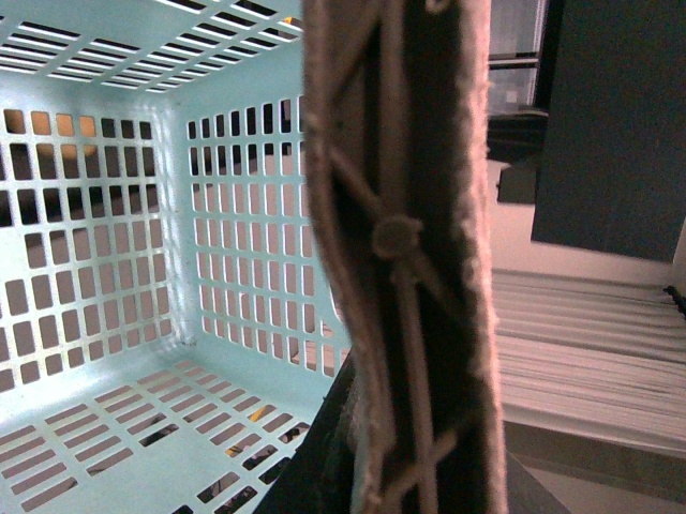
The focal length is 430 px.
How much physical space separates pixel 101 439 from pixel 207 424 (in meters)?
0.064

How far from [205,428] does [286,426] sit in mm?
53

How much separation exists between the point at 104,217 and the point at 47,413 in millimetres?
138

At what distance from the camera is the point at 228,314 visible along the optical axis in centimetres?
34.5

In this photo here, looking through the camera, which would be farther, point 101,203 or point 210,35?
point 101,203

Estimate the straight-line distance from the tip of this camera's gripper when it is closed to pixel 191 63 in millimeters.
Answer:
228

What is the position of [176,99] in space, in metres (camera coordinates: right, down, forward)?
(-0.122, -0.121, 0.313)

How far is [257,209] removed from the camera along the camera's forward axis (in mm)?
314

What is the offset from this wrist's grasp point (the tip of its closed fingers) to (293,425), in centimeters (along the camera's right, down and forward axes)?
(-4.1, 8.6, 17.9)

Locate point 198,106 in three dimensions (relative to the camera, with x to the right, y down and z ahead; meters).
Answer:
(-0.104, -0.113, 0.307)

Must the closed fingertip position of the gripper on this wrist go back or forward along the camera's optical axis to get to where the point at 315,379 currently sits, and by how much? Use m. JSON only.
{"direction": "forward", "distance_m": 0.194}

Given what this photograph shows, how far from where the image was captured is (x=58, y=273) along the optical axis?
0.948 feet

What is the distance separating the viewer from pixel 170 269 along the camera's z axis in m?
0.352

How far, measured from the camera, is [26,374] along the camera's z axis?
0.292 meters

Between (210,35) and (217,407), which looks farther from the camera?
(217,407)

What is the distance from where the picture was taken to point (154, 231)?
0.338 m

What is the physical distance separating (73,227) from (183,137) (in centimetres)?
10.1

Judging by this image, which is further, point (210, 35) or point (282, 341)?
point (282, 341)

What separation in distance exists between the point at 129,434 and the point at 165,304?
0.114m

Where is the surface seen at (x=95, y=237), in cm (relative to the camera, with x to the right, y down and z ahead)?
(-17.6, -1.8, 30.4)

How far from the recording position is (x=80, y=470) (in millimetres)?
243

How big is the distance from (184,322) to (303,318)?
13.1cm

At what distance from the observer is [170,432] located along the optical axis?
0.277 metres

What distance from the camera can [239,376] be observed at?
331mm

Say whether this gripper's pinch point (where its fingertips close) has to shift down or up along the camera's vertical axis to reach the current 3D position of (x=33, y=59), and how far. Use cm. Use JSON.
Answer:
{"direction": "up", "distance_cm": 13.0}
